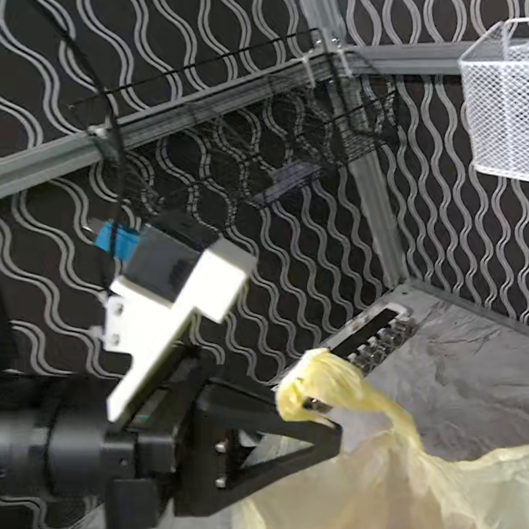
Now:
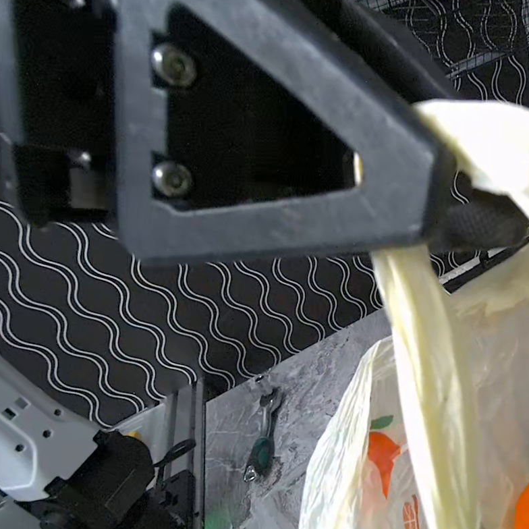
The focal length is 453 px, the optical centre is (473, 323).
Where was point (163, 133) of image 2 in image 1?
moved
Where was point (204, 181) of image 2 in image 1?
moved
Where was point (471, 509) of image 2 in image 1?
moved
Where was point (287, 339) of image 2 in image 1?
hidden
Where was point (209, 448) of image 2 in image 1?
out of view
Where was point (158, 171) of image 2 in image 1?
moved
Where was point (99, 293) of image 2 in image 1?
out of view
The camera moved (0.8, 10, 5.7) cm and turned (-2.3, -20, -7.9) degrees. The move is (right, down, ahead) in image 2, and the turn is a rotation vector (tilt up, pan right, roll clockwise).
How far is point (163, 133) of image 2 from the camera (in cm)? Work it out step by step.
Same point in image 1: it moved, so can't triangulate
Estimated depth: about 9.0 cm
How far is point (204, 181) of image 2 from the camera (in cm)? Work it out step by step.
Same point in image 1: it moved, so can't triangulate
Estimated depth: about 9.8 cm
